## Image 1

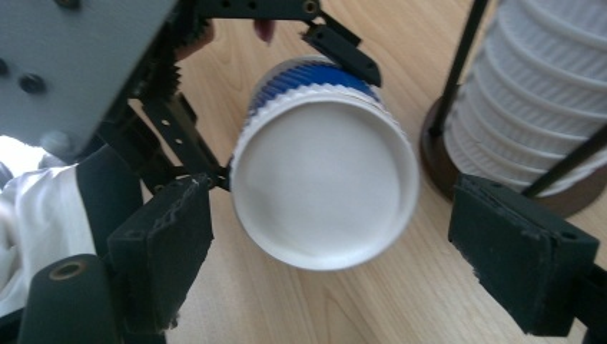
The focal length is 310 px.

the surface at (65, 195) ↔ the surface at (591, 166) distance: 43.4 centimetres
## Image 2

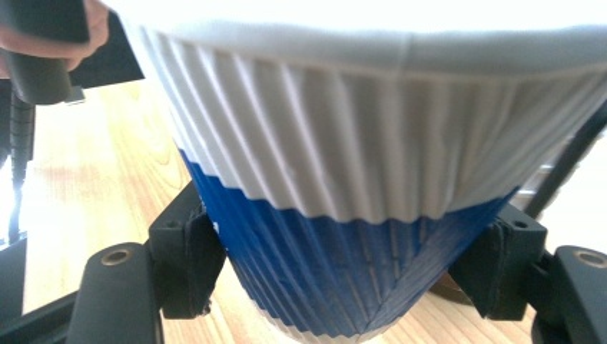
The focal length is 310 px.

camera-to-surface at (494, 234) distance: 7.0 centimetres
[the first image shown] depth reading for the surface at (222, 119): 26.4 centimetres
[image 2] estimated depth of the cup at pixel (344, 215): 4.7 centimetres
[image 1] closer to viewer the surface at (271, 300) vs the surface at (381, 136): The surface at (381, 136)
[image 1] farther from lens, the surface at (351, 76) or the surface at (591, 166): The surface at (591, 166)
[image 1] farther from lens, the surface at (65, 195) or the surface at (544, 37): The surface at (65, 195)
